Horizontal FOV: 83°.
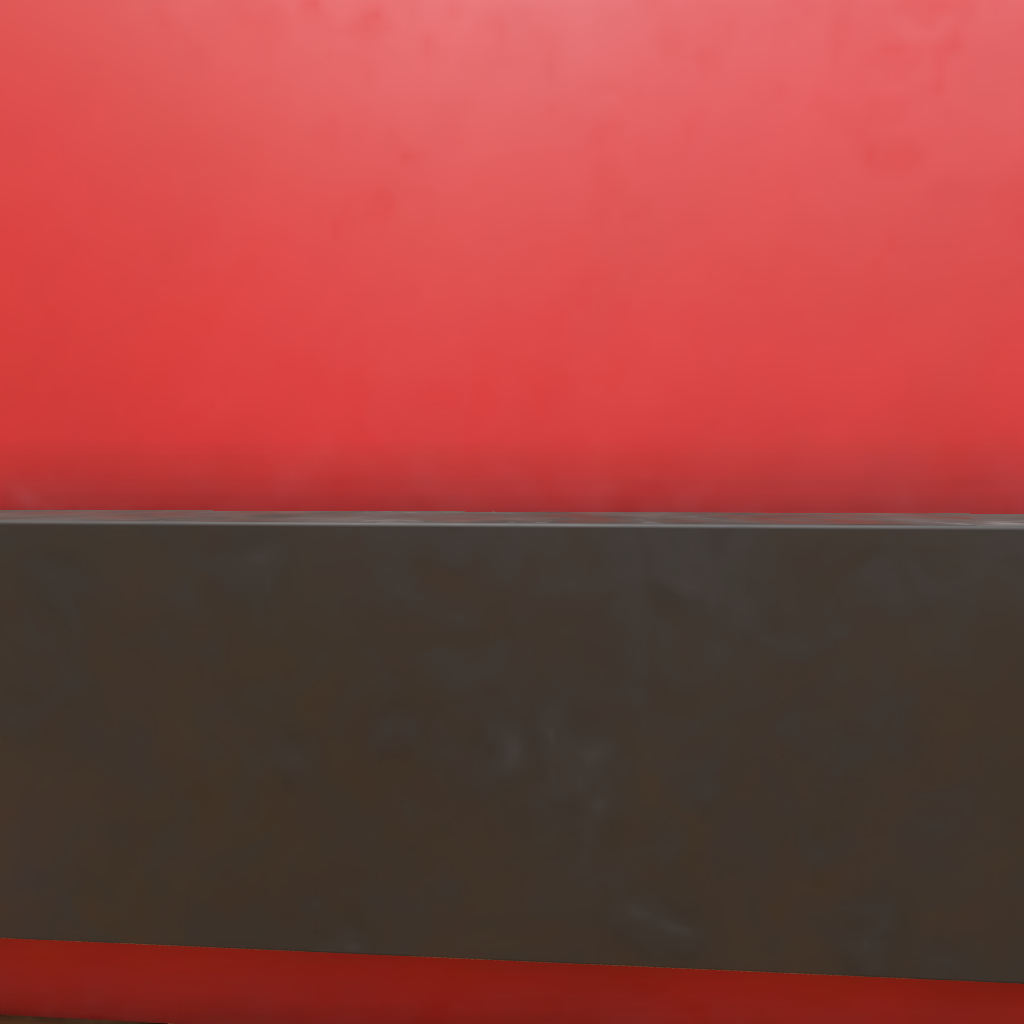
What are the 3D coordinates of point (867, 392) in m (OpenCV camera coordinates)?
(0.177, -0.060, 0.289)

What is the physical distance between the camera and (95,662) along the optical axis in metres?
0.24

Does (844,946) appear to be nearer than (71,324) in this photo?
Yes

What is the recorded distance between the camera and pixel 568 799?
9.04 inches

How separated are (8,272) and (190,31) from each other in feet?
0.51

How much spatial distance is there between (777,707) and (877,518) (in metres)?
0.09

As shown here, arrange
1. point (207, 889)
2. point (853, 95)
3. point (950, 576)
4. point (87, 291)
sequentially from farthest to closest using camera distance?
point (87, 291), point (853, 95), point (207, 889), point (950, 576)

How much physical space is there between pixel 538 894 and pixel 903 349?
11.87 inches

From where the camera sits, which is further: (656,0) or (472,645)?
(656,0)

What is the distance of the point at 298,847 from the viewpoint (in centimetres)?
23.7

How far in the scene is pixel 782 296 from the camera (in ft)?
0.94

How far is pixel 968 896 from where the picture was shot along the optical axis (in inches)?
8.82

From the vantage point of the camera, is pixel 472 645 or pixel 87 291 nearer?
pixel 472 645

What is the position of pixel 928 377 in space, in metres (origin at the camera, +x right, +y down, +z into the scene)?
(0.206, -0.067, 0.287)

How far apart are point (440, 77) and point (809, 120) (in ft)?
0.60

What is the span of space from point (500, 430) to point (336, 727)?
15.9 cm

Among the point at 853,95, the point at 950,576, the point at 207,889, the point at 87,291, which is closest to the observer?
the point at 950,576

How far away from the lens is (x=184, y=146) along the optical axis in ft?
0.98

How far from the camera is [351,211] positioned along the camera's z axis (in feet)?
0.97

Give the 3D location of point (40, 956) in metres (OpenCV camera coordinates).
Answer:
(-0.273, 0.258, 0.336)

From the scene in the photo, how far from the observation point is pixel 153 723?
0.24 metres

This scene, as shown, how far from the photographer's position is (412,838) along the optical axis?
23.4 cm

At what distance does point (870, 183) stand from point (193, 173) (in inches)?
13.33
